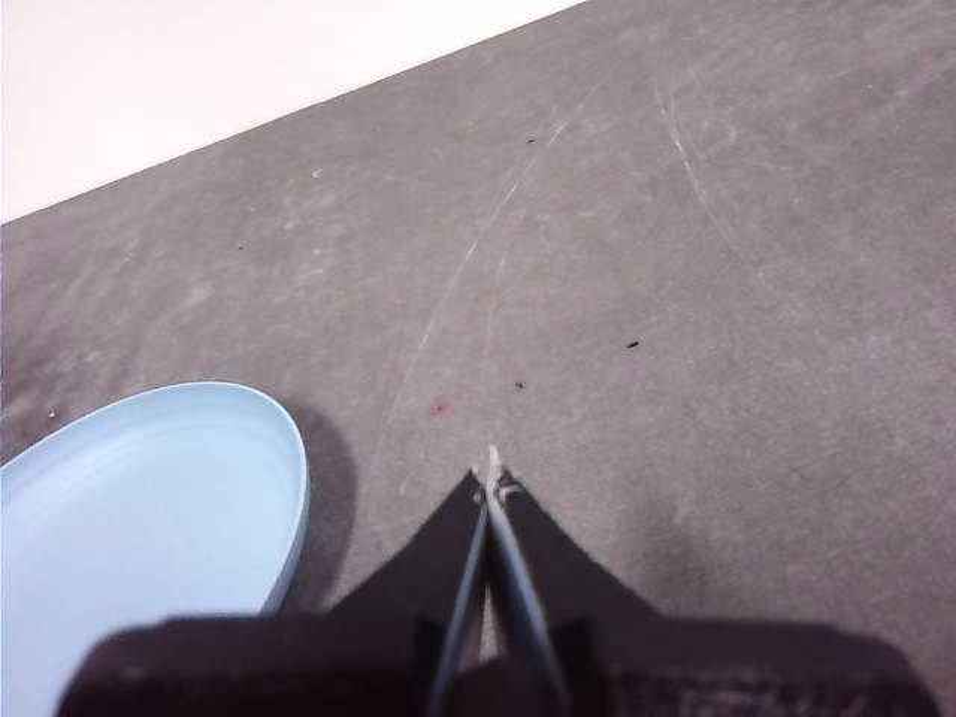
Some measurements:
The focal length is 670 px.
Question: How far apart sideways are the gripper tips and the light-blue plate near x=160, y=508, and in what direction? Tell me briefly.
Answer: It comes to 5.7 inches left.

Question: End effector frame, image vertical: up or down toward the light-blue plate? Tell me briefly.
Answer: Go down.

